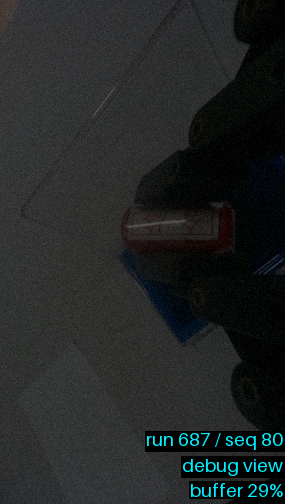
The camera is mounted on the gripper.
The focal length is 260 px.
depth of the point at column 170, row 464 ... 20.2 centimetres
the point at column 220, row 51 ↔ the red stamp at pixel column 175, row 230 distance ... 19.0 centimetres
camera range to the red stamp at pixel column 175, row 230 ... 9.0 centimetres
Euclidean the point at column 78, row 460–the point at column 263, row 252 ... 25.0 centimetres
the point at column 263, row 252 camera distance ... 16.6 centimetres
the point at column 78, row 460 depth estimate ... 24.0 centimetres
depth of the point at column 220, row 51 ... 19.8 centimetres
